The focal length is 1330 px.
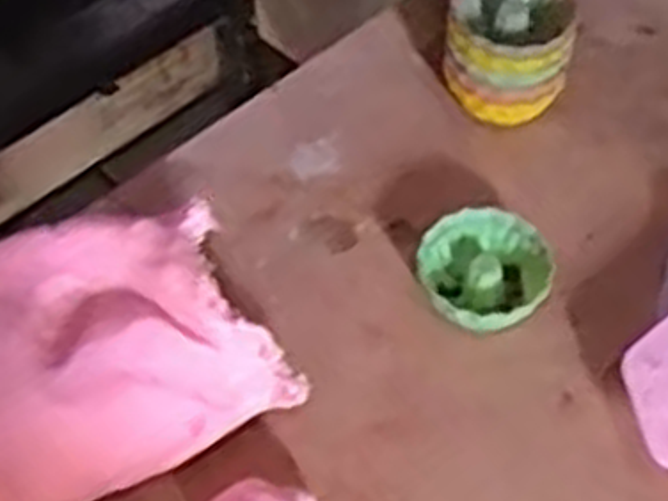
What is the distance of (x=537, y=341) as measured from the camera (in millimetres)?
611

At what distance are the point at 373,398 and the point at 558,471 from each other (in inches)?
3.52

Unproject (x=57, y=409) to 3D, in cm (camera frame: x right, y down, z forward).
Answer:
(-10.6, 6.1, 51.4)

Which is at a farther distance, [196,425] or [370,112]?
[370,112]

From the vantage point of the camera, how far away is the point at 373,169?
689 millimetres

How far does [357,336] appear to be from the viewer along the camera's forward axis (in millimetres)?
621

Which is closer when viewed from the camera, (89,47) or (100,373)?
(100,373)

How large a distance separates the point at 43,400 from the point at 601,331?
0.257 metres

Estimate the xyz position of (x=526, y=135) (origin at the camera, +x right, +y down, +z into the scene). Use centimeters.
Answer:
(10.1, -6.0, 69.8)

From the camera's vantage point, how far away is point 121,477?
536 mm

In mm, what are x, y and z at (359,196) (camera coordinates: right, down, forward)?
(13, -27, 677)

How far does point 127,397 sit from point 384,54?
284mm

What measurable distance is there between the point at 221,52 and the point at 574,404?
453 millimetres

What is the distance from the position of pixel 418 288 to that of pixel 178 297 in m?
0.134

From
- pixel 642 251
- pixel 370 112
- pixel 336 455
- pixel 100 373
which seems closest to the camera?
pixel 100 373

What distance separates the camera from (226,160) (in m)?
0.694

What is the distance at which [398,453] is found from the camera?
589 millimetres

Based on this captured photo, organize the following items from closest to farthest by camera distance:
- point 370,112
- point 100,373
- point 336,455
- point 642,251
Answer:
point 100,373, point 336,455, point 642,251, point 370,112

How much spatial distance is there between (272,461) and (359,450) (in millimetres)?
40

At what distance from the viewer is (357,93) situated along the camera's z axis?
0.720 meters

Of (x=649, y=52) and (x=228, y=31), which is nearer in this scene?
(x=649, y=52)

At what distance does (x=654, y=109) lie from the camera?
2.342 feet

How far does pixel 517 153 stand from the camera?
0.693m
